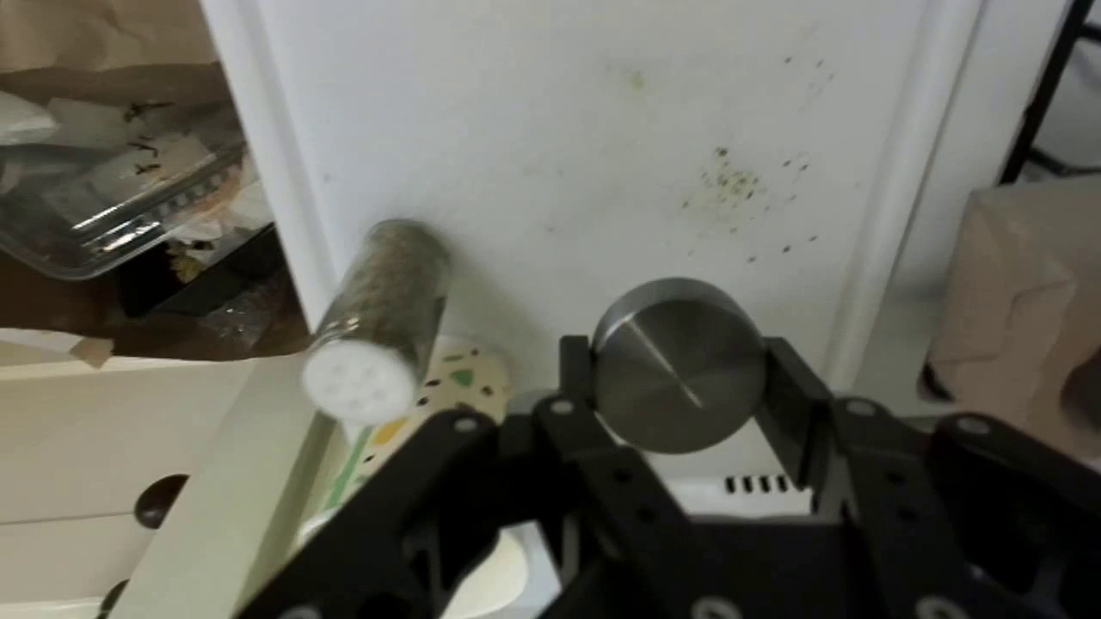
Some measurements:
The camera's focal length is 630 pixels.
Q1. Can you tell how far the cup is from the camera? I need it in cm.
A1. 29.6 cm

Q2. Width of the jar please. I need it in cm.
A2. 4.1 cm

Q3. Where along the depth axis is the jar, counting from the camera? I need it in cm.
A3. 23.4 cm

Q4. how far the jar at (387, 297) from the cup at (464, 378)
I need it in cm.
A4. 7.4 cm

